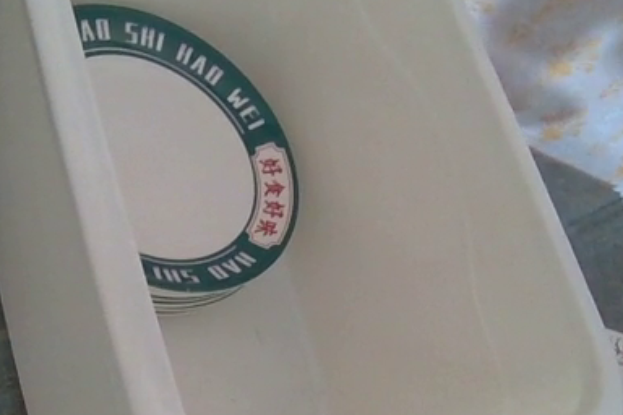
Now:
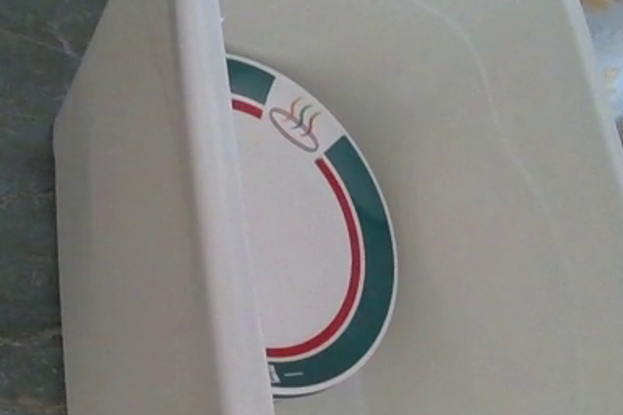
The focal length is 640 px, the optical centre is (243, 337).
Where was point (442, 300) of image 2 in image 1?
[346, 193]
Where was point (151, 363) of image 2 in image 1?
[53, 242]
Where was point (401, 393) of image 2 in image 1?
[326, 287]
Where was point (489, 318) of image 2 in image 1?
[386, 198]
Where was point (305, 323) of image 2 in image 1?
[217, 231]
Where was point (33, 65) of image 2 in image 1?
out of view
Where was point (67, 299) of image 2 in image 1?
out of view
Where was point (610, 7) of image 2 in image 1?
out of view
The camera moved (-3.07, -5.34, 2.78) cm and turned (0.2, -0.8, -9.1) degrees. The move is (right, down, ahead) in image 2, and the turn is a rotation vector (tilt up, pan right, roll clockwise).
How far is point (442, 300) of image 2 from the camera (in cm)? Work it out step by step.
Match in image 1: (346, 193)
Lens distortion: small
Without the rotation = (346, 193) rotated by (-0.2, 0.8, 9.1) degrees = (376, 214)
Parallax in y = 214 − 300 = -86 px
Pixels from centre = 214 − 337 = -123 px
Depth = (focal length × move down − pixels from centre × move ahead) ÷ parallax = (640 × (-5.34) − (-123) × 2.78) ÷ (-86) = (-3417.6 − (-341.94)) ÷ (-86) = -3075.66 ÷ (-86) = 35.8 cm
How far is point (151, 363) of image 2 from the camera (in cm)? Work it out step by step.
Match in image 1: (53, 242)
Lens distortion: small
Without the rotation = (53, 242) rotated by (-0.2, 0.8, 9.1) degrees = (80, 217)
Parallax in y = 217 − 363 = -146 px
Pixels from centre = 217 − 337 = -120 px
Depth = (focal length × move down − pixels from centre × move ahead) ÷ parallax = (640 × (-5.34) − (-120) × 2.78) ÷ (-146) = (-3417.6 − (-333.6)) ÷ (-146) = -3084 ÷ (-146) = 21.1 cm
